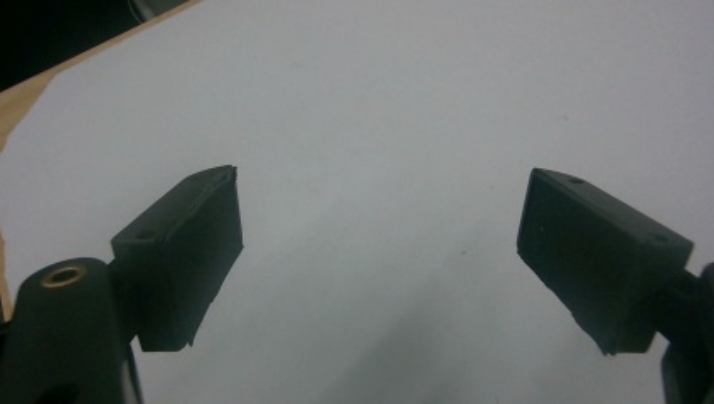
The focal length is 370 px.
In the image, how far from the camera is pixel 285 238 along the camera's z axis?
17.3 centimetres

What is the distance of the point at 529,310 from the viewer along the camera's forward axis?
134mm

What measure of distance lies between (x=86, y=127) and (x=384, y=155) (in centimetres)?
22.7

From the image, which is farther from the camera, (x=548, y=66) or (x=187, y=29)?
(x=187, y=29)

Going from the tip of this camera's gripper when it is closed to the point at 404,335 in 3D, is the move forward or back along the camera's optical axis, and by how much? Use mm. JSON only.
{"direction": "forward", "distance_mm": 29}

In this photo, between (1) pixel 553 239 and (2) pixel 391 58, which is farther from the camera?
(2) pixel 391 58

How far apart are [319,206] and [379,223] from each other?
1.29 inches

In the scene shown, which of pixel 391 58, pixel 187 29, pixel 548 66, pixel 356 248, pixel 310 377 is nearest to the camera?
pixel 310 377

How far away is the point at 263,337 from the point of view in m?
0.146

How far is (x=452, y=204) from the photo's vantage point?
169 mm

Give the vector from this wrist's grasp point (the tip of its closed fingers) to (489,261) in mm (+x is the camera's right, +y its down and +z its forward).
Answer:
(49, 29, 41)

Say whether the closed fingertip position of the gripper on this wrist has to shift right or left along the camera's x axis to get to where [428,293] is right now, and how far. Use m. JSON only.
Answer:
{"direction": "right", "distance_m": 0.024}

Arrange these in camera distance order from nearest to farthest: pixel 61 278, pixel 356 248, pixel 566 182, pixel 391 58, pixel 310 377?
pixel 61 278
pixel 566 182
pixel 310 377
pixel 356 248
pixel 391 58

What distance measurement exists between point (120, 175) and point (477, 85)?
0.226 metres

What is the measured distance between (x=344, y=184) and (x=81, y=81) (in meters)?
0.280

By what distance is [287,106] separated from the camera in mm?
239

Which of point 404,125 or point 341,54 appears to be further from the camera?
point 341,54

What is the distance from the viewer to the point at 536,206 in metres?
0.095

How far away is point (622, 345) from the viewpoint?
0.073m

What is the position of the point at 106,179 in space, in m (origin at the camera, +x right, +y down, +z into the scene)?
(-0.155, -0.014, 0.225)

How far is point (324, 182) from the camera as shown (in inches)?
7.54

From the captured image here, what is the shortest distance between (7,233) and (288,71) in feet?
0.650

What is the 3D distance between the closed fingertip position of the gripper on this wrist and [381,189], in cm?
7.5

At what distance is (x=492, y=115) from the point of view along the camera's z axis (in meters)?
0.202

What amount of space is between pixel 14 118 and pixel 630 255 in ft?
1.333

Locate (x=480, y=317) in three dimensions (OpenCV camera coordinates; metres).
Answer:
(0.046, 0.043, 0.136)

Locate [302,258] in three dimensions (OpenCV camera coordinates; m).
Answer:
(-0.025, 0.025, 0.165)
